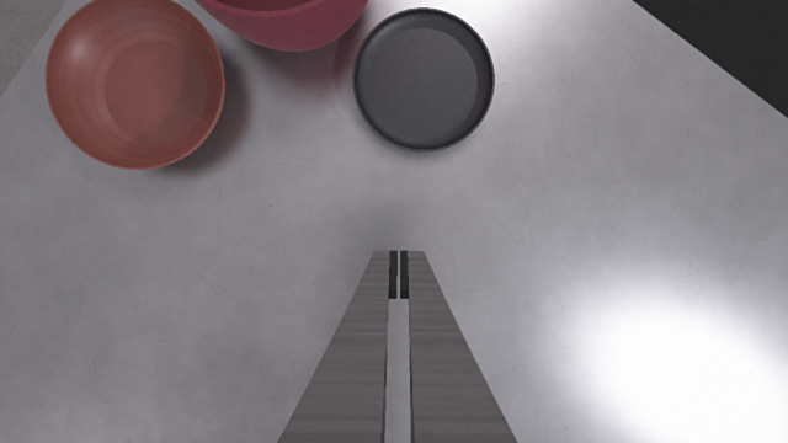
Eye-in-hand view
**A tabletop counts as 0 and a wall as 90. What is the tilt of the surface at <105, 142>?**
47 deg.

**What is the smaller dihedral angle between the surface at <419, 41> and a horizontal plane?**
0 deg.

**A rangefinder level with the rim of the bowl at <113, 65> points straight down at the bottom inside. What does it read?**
1.3 inches.

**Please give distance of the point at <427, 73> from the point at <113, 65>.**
11.4 inches.

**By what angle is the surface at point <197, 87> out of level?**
0 deg.

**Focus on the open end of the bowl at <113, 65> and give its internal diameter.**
5.7 inches.

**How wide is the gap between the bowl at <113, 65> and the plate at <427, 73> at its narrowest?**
4.3 inches.

